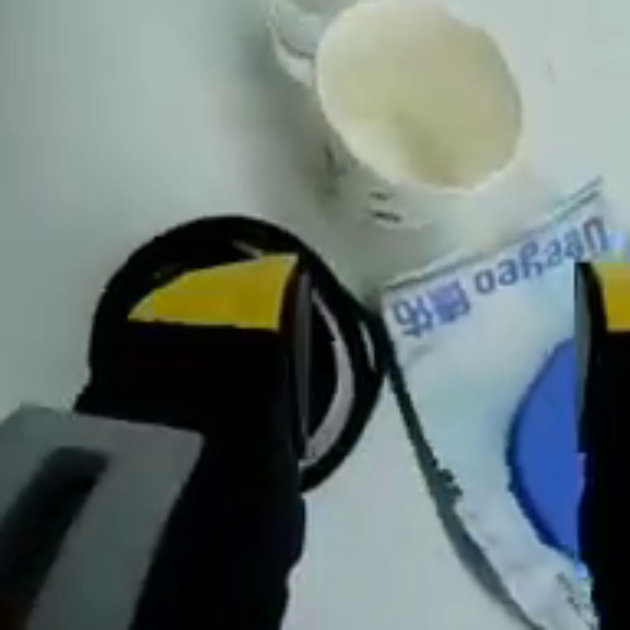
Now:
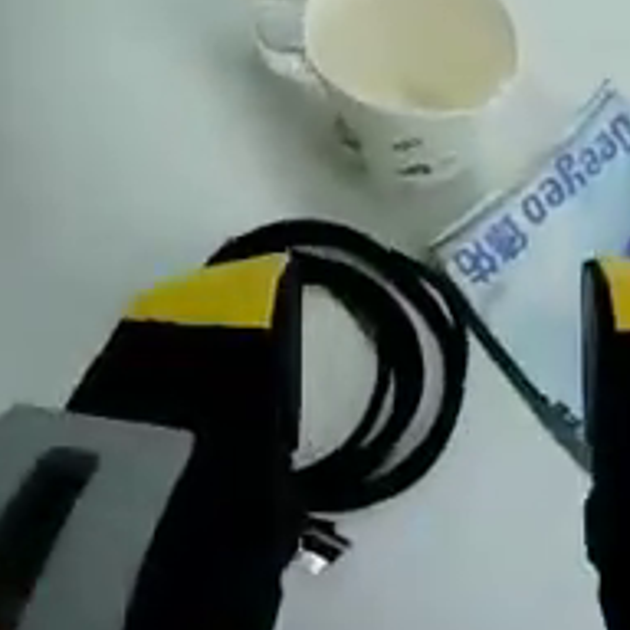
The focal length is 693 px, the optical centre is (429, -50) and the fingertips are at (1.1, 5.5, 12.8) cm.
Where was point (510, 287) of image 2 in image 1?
[439, 347]
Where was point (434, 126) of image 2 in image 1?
[415, 192]
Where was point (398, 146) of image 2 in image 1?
[375, 194]
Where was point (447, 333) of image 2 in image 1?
[366, 376]
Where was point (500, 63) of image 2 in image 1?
[498, 145]
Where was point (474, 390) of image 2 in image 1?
[371, 438]
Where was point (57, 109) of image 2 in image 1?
[64, 36]
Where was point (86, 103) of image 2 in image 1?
[94, 39]
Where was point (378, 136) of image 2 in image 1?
[359, 178]
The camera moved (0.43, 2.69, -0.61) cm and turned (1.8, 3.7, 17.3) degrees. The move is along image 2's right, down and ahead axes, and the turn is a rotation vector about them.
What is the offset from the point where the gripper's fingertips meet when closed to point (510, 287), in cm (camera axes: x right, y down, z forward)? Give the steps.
Match in image 1: (439, 347)
Lens distortion: too large to triangulate
Depth ≈ 23.0 cm
Right of the camera ≈ 2.9 cm
Down from the camera ≈ 12.3 cm
From the fingertips = (right, down, depth) - fingertips = (2.9, 12.3, 23.0) - (1.1, 5.5, 12.8) = (1.8, 6.8, 10.2) cm
If I closed now, would that point be between the fingertips? no
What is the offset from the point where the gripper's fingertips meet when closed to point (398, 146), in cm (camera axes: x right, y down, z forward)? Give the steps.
Match in image 1: (375, 194)
Lens distortion: too large to triangulate
Depth ≈ 22.4 cm
Right of the camera ≈ -1.0 cm
Down from the camera ≈ 6.5 cm
From the fingertips = (right, down, depth) - fingertips = (-1.0, 6.5, 22.4) - (1.1, 5.5, 12.8) = (-2.1, 1.0, 9.6) cm
If I closed now, would that point be between the fingertips? no
